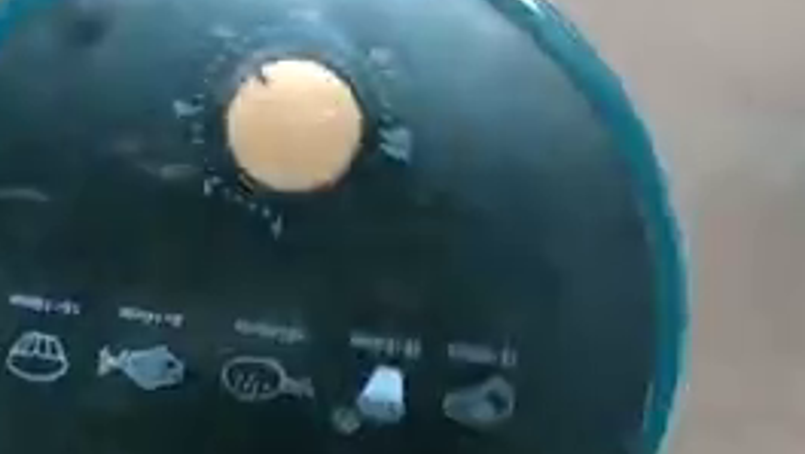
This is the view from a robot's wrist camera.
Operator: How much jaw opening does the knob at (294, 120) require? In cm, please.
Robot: 3.0 centimeters.
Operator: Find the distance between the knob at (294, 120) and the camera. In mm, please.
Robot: 269 millimeters.
